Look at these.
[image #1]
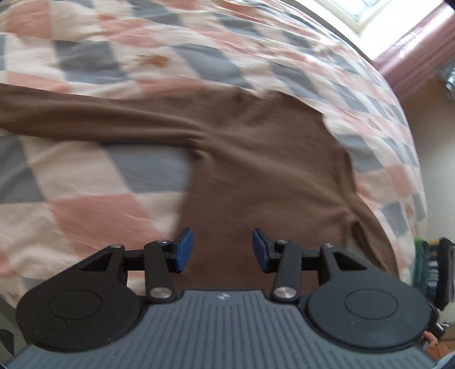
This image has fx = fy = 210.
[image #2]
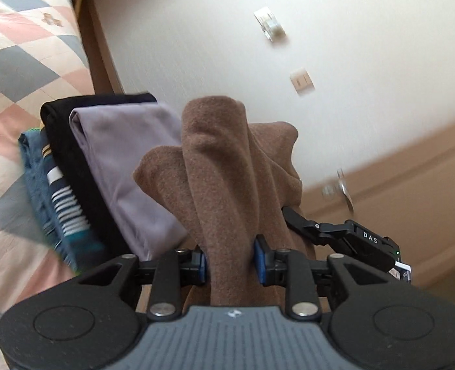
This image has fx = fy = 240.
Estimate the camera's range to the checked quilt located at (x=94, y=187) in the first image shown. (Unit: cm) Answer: The checked quilt located at (x=94, y=187) in the first image shown sits about 26.1 centimetres away.
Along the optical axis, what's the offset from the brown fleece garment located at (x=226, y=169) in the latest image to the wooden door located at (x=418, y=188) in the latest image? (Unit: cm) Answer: About 77.1 centimetres further away.
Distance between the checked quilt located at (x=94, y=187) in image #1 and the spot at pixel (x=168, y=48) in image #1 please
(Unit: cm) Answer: Estimated: 34.7 centimetres.
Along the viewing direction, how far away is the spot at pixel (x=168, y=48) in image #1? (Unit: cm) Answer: 40.2 centimetres, roughly.
